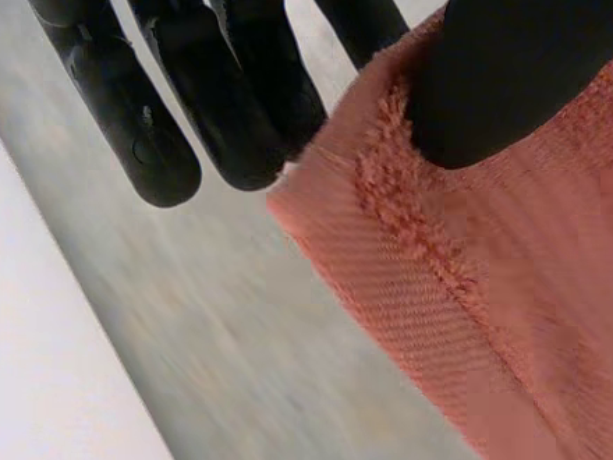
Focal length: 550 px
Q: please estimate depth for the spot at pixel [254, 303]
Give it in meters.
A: Around 0.550 metres.
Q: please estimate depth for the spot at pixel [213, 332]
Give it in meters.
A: Around 0.549 metres.
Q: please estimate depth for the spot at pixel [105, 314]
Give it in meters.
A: Around 0.574 metres.
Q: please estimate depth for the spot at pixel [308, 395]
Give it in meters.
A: Around 0.519 metres.
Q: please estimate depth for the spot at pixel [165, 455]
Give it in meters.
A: Around 0.525 metres.
